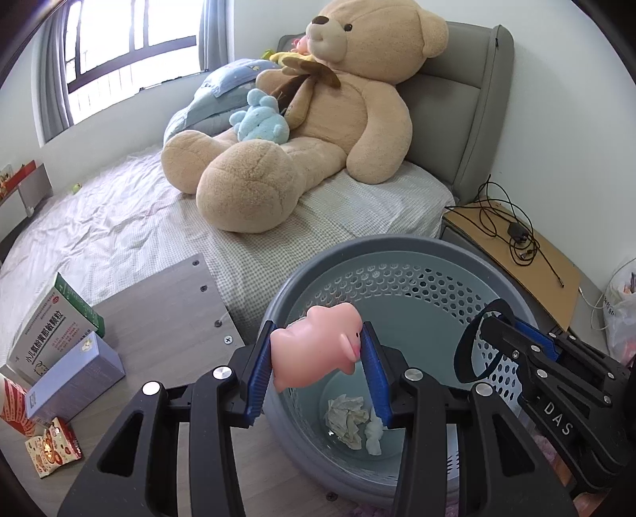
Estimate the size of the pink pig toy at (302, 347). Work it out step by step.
Physical size ≈ 3.9 cm
Edges: (271, 354), (359, 335)
Size in the image = sqrt((359 - 271)^2 + (354 - 335)^2) = 90 px
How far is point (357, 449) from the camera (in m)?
0.294
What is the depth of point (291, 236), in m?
0.478
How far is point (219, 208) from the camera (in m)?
0.367
